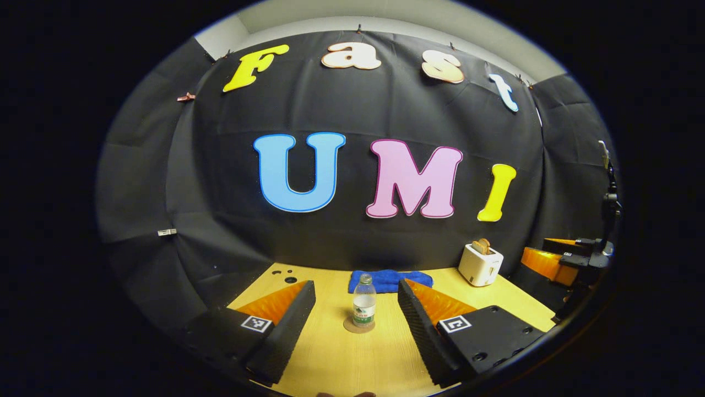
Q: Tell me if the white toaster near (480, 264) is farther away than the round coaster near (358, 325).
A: Yes
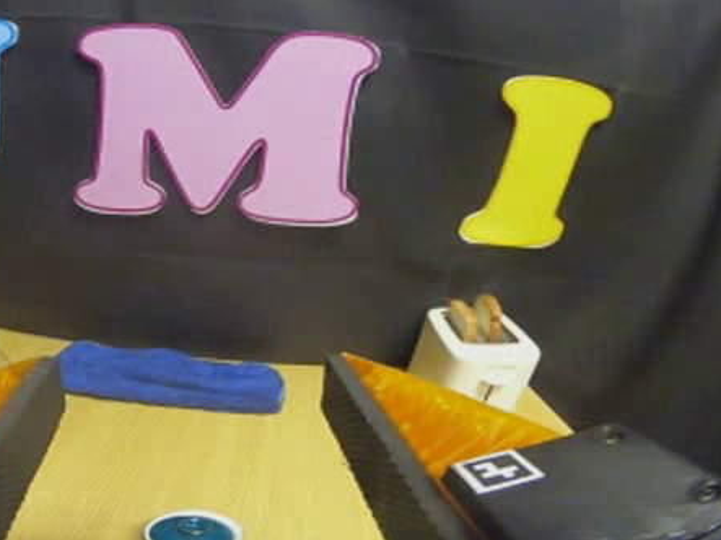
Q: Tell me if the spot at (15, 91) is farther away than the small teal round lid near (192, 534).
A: Yes
